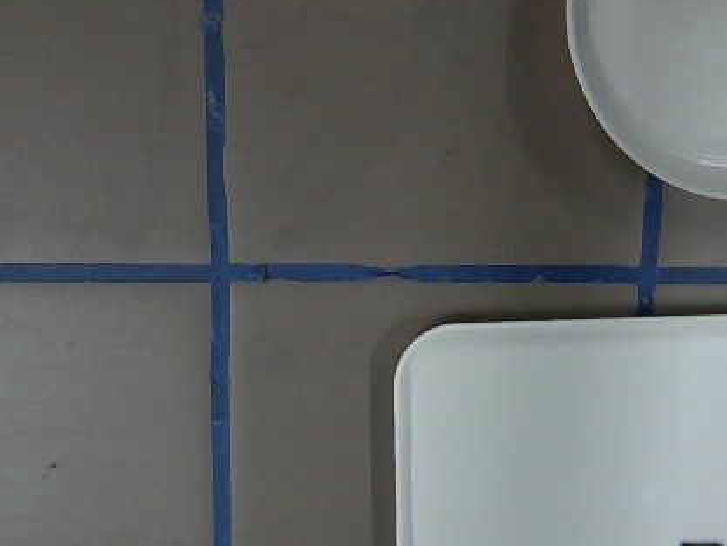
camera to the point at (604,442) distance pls About 46.7cm
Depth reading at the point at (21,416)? About 44.9cm
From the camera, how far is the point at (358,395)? About 45.7cm
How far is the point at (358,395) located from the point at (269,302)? About 7.3cm
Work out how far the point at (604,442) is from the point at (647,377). About 4.5cm
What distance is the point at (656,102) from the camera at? About 43.4cm
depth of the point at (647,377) About 46.2cm
